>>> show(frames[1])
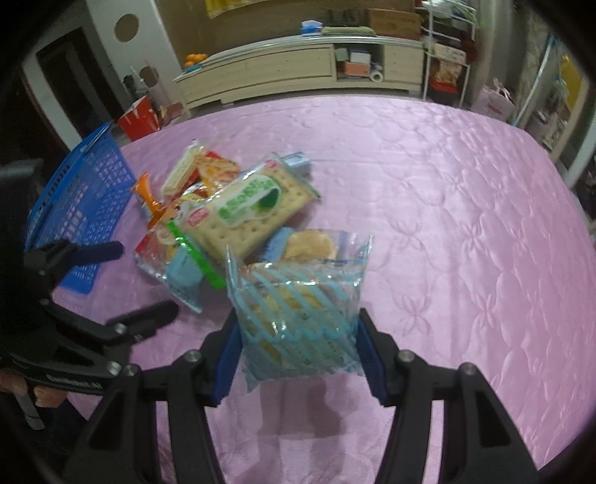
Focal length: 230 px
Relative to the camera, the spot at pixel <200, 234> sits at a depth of 0.17m.
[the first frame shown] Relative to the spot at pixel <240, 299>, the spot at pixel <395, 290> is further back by 0.06m.
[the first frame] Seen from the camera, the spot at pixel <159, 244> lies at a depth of 0.19m.
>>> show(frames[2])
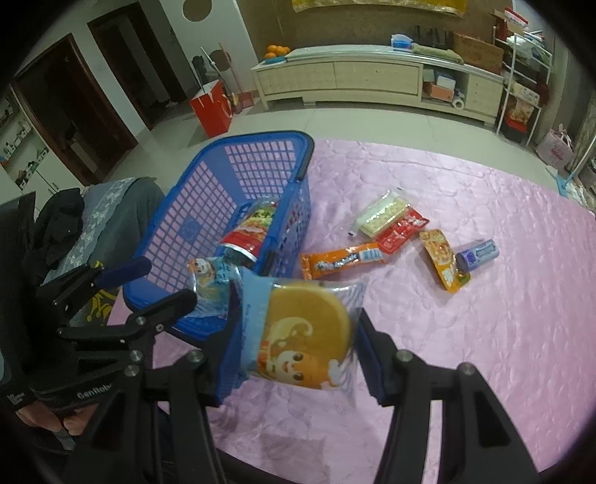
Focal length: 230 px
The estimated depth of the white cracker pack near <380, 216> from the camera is 0.30m.
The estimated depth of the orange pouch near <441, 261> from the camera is 0.25m.
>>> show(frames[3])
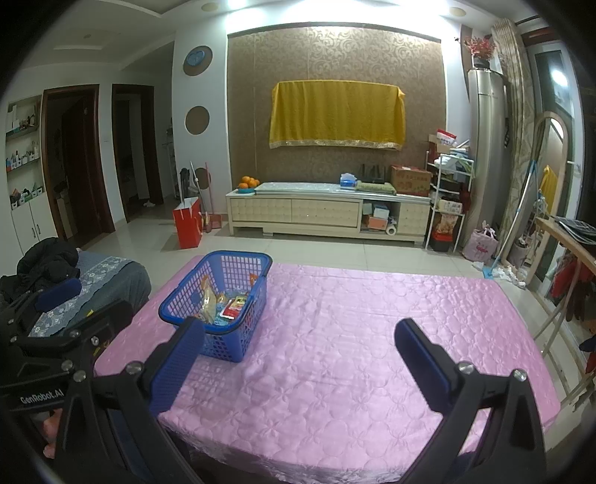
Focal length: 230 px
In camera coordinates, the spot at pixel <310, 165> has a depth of 1.93m.
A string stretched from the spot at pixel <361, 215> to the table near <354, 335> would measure 1.38m.
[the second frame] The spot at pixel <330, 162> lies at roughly 0.40m from the camera.
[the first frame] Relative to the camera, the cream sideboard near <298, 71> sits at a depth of 1.08m.
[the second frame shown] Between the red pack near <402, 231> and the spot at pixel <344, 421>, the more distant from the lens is the red pack near <402, 231>.
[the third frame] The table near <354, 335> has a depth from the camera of 0.47m.
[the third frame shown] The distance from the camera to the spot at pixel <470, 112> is 1.26m.
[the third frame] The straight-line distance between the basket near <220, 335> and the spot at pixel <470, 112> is 2.31m.
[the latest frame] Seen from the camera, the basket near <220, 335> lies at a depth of 0.33m.
